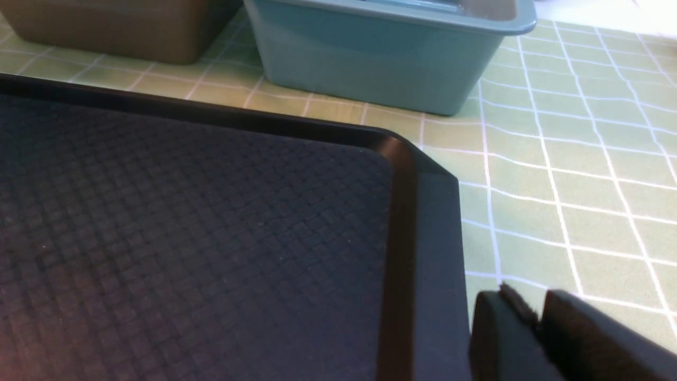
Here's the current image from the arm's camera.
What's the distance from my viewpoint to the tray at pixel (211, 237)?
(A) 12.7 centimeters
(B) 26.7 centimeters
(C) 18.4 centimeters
(B) 26.7 centimeters
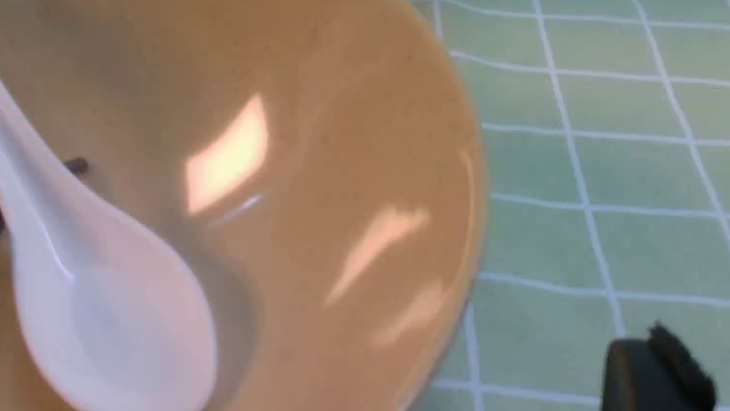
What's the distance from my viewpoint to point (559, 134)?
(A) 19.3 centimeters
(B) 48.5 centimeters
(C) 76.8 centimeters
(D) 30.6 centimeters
(D) 30.6 centimeters
